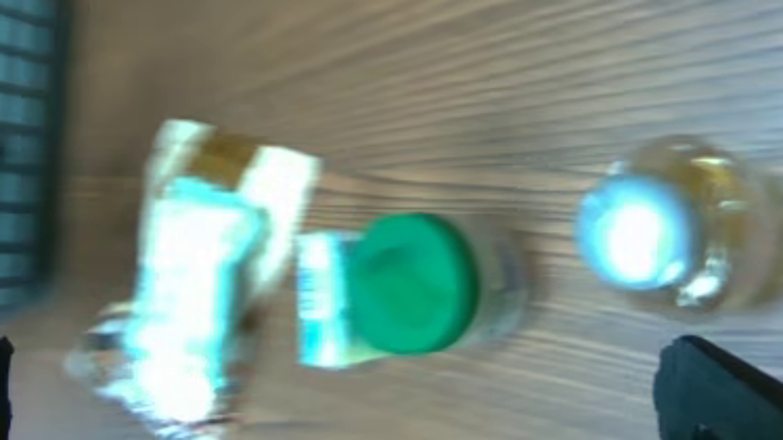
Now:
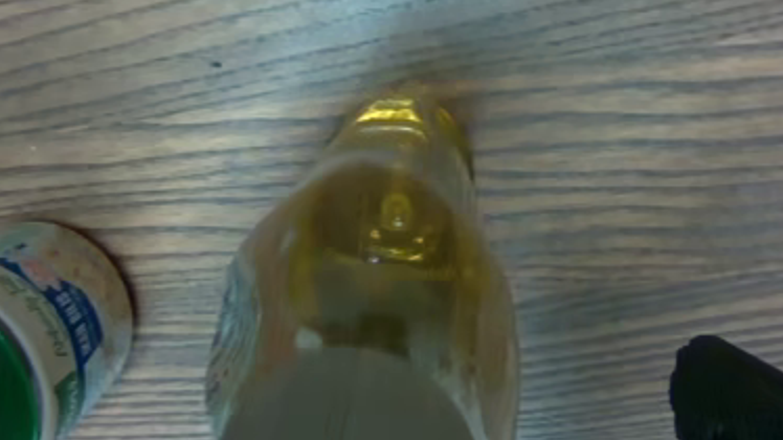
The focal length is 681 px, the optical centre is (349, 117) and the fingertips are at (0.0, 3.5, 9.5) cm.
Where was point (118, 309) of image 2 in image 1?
[525, 278]
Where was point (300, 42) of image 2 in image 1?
[673, 129]
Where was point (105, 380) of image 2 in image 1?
[511, 320]
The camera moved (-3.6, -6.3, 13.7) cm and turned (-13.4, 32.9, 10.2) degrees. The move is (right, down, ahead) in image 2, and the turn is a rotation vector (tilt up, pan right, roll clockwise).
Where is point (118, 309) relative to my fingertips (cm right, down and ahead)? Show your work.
In image 1: (525, 278)
Lens distortion: small
Corrected for the turn = (525, 278) rotated by (13.4, -32.9, -10.2) degrees = (135, 116)
Shift in y = 116 - 309 = -193 px
Pixels from centre = 116 - 117 = -1 px
Depth = (focal length * move down - pixels from centre * move ahead) / shift = (681 * (-6.3) - (-1) * 13.7) / (-193) = (-4290.3 - (-13.7)) / (-193) = -4276.6 / (-193) = 22.2 cm
Right of the camera = (x - centre x) * depth / focal length = (118 - 349) * 22.2 / 681 = -7.5 cm
Down from the camera = (y - centre y) * depth / focal length = (309 - 117) * 22.2 / 681 = 6.3 cm
From the fingertips = (right, down, depth) - fingertips = (-7.5, 6.3, 22.2) - (0.0, 3.5, 9.5) = (-7.5, 2.8, 12.7) cm
Is that point where the fingertips would close? no
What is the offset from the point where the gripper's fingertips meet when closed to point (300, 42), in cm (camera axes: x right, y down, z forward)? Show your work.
In image 1: (673, 129)
Lens distortion: small
Corrected for the turn = (673, 129) rotated by (13.4, -32.9, -10.2) degrees = (246, -50)
Shift in y = -50 - 42 = -92 px
Pixels from centre = -50 - 117 = -167 px
Depth = (focal length * move down - pixels from centre * move ahead) / shift = (681 * (-6.3) - (-167) * 13.7) / (-92) = (-4290.3 - (-2287.9)) / (-92) = -2002.4 / (-92) = 21.8 cm
Right of the camera = (x - centre x) * depth / focal length = (300 - 349) * 21.8 / 681 = -1.6 cm
Down from the camera = (y - centre y) * depth / focal length = (42 - 117) * 21.8 / 681 = -2.4 cm
From the fingertips = (right, down, depth) - fingertips = (-1.6, -2.4, 21.8) - (0.0, 3.5, 9.5) = (-1.6, -5.9, 12.3) cm
Is that point where the fingertips would close? no
